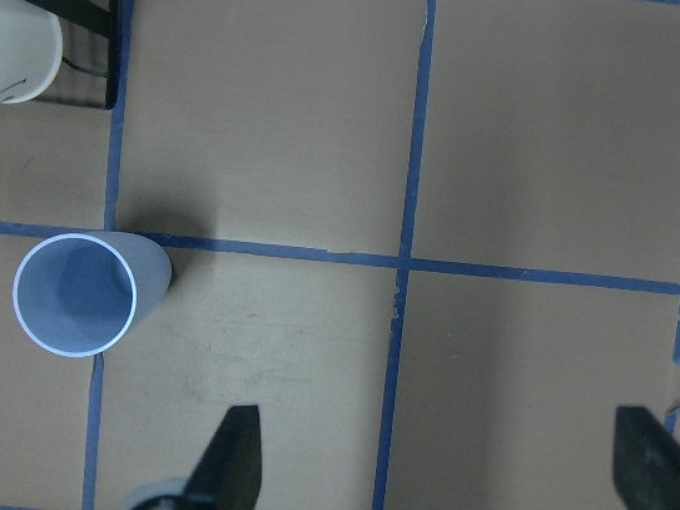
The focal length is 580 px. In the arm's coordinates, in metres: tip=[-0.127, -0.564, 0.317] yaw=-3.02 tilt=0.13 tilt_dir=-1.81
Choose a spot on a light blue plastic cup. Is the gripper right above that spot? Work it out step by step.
Light blue plastic cup: pixel (85, 285)
Going straight down, the gripper lands at: (389, 283)
Offset right in the image ≈ -0.234 m
Offset up in the image ≈ 0.007 m
Image right, in the arm's axes = (cos(yaw), sin(yaw)) = (cos(-3.02), sin(-3.02)) = (-0.993, -0.121)
Image up, in the arm's axes = (-sin(yaw), cos(yaw)) = (0.121, -0.993)
Move = offset right × image right + offset up × image up = -0.234 × (-0.993, -0.121) + 0.007 × (0.121, -0.993) = (0.233, 0.021) m
Target = tip + move = (-0.127, -0.564) + (0.233, 0.021) = (0.106, -0.543) m
Length of the move = √(0.233² + 0.021²) = 0.234 m
Lined up (within 0.02 m)? 0.234 ≥ 0.02, so no
